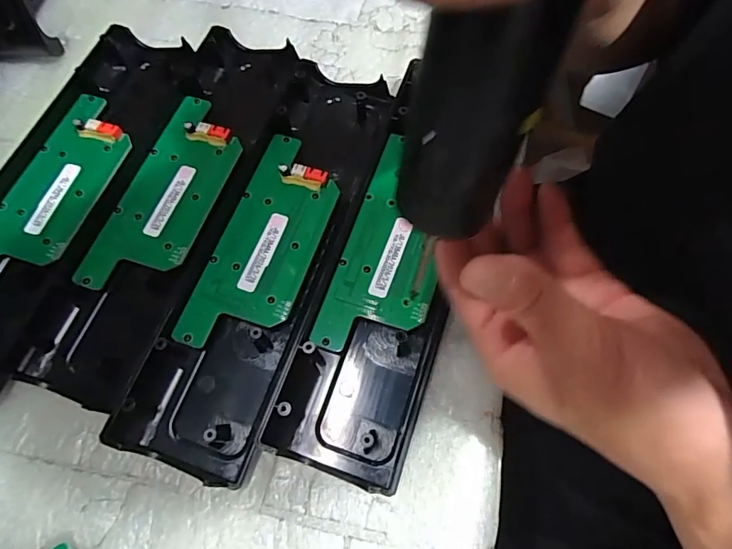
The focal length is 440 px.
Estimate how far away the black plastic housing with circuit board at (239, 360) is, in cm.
25.1
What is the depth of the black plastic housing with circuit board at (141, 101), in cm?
26.4
